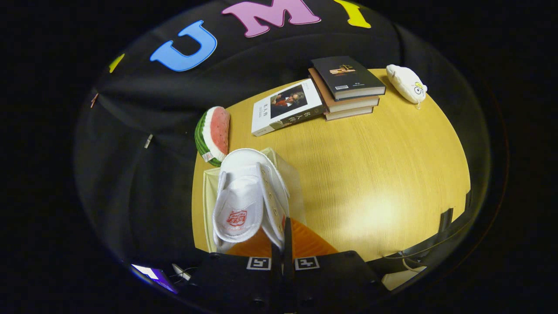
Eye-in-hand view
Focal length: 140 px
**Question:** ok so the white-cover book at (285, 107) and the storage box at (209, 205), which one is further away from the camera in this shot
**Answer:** white-cover book

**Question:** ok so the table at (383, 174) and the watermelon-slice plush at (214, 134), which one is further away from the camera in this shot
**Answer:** watermelon-slice plush

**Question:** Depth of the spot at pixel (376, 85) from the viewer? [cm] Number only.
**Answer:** 28.0

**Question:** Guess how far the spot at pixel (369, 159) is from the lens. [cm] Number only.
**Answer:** 34.6

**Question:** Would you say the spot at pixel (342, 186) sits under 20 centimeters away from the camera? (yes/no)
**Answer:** no

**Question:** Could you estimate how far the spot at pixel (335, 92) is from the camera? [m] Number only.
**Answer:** 0.324

